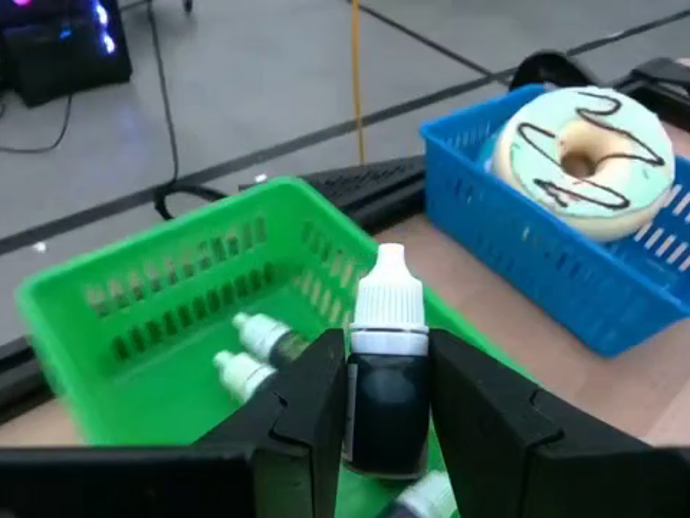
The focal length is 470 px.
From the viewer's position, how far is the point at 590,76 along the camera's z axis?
0.37 m

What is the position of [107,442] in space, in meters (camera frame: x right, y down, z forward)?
(-0.061, 0.047, 0.117)

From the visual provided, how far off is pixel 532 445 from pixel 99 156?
1.80 metres

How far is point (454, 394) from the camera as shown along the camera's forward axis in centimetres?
8.5

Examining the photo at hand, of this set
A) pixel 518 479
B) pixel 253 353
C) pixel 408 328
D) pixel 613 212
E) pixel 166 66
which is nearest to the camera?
pixel 518 479

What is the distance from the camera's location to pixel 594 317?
0.21m

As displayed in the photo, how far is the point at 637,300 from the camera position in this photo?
0.612ft

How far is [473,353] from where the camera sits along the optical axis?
91 mm

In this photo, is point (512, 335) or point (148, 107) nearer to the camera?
point (512, 335)

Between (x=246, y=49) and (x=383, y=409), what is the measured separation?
2.52 meters

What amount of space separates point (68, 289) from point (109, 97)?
2035 mm

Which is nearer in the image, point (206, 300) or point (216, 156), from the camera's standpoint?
point (206, 300)

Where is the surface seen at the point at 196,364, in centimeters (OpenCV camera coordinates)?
(-6.1, 4.4, 19.1)

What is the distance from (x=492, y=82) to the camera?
232.0 cm

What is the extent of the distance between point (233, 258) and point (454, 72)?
2.44 metres

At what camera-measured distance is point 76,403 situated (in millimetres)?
120

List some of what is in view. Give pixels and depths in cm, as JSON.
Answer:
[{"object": "white-frosted donut", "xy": [584, 141], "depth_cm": 22.8}, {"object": "green basket", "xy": [187, 288], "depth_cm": 18.9}, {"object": "white cap", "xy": [385, 324], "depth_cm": 9.6}]

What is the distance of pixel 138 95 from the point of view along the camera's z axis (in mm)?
1905
